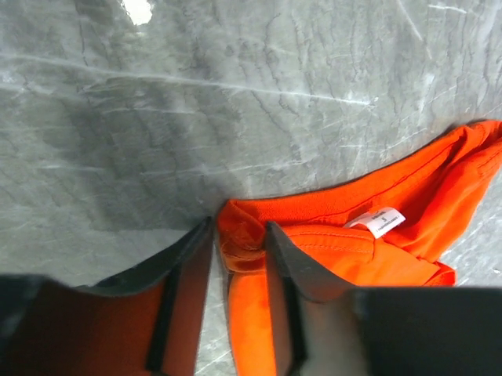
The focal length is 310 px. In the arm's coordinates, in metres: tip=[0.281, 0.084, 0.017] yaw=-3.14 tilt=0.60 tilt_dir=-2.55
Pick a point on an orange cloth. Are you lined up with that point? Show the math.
Orange cloth: at (436, 186)
Going straight down, the gripper lands at: (234, 222)
Error right in the picture ≈ 0.151 m
Error up in the picture ≈ -0.015 m (measured parallel to the ground, though from here the point appears above the landing spot)
Picture right, in the arm's axes = (cos(yaw), sin(yaw)) = (cos(-3.14), sin(-3.14)) = (-1.000, -0.002)
Picture up, in the arm's axes = (-sin(yaw), cos(yaw)) = (0.002, -1.000)
Move = error right × picture right + error up × picture up = 0.151 × (-1.000, -0.002) + (-0.015) × (0.002, -1.000) = (-0.151, 0.015) m
Target = tip + move = (0.281, 0.084) + (-0.151, 0.015) = (0.130, 0.099) m
Length of the move = √((-0.151)² + 0.015²) = 0.152 m
Lined up (within 0.02 m)? 0.152 ≥ 0.02, so no
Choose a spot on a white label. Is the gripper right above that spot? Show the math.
White label: at (382, 221)
Going straight down, the gripper lands at: (234, 222)
Error right in the picture ≈ 0.087 m
Error up in the picture ≈ -0.016 m
Picture right, in the arm's axes = (cos(yaw), sin(yaw)) = (cos(-3.14), sin(-3.14)) = (-1.000, -0.002)
Picture up, in the arm's axes = (-sin(yaw), cos(yaw)) = (0.002, -1.000)
Move = error right × picture right + error up × picture up = 0.087 × (-1.000, -0.002) + (-0.016) × (0.002, -1.000) = (-0.087, 0.016) m
Target = tip + move = (0.281, 0.084) + (-0.087, 0.016) = (0.194, 0.100) m
Length of the move = √((-0.087)² + 0.016²) = 0.088 m
Lined up (within 0.02 m)? 0.088 ≥ 0.02, so no
